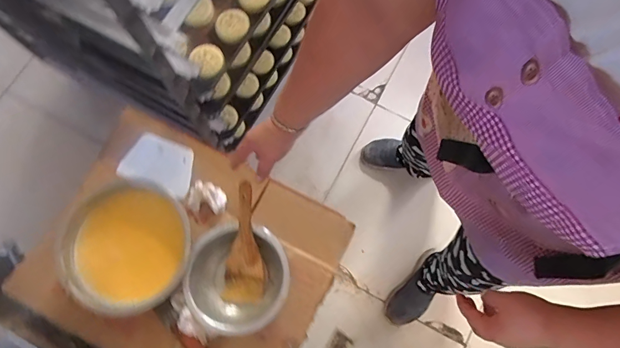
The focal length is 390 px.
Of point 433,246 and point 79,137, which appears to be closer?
point 433,246

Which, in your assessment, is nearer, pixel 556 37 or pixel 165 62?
pixel 556 37

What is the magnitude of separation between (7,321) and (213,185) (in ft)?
1.375

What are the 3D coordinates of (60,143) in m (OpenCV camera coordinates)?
(-1.086, -0.134, 1.712)

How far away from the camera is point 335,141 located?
135.0cm

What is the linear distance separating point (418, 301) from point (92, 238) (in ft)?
2.955

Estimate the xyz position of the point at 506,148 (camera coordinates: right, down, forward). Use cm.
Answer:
(15.2, -2.0, 30.6)

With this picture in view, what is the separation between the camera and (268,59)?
110.8cm

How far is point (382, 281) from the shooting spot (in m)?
1.262

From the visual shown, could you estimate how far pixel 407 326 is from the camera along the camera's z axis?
1231mm

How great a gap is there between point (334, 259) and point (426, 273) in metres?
0.485

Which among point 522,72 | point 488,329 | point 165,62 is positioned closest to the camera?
point 522,72

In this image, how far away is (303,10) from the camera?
1171 mm

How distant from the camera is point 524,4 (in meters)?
0.247

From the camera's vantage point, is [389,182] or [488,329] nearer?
[488,329]

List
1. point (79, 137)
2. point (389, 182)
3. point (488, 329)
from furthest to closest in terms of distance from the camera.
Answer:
point (79, 137) > point (389, 182) > point (488, 329)

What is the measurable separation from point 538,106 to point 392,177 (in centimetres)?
112.0

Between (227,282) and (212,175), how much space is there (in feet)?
0.689

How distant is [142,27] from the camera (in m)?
0.593

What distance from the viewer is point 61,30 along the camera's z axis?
0.960 meters

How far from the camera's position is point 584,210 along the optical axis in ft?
0.882

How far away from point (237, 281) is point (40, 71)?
130.5 centimetres

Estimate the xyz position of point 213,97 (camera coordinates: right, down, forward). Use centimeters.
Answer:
(-20.9, -16.7, 85.4)
